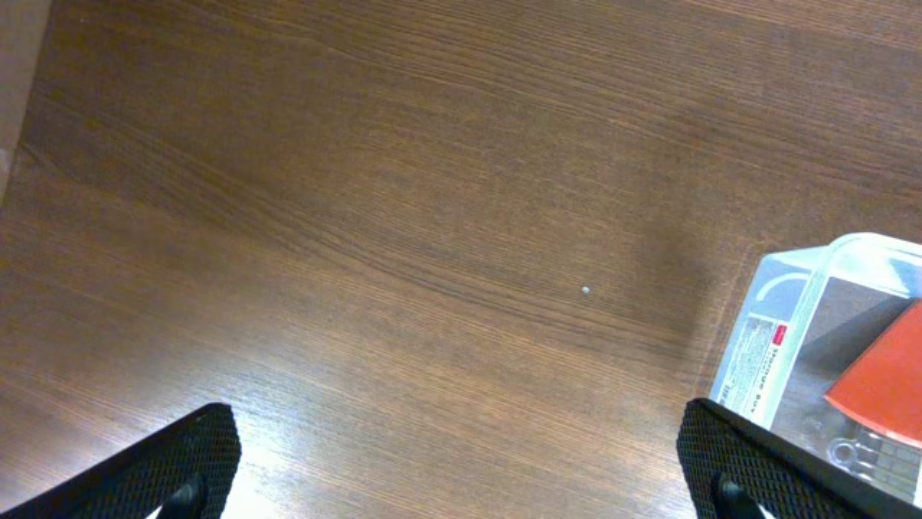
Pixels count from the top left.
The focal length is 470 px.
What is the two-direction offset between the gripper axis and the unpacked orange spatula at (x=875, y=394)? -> right 28 centimetres / down 15 centimetres
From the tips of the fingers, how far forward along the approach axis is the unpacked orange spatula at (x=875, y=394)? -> about 17 centimetres
